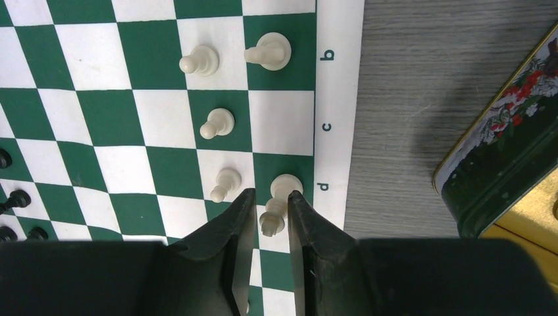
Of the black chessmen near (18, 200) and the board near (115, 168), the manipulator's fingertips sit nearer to the board.
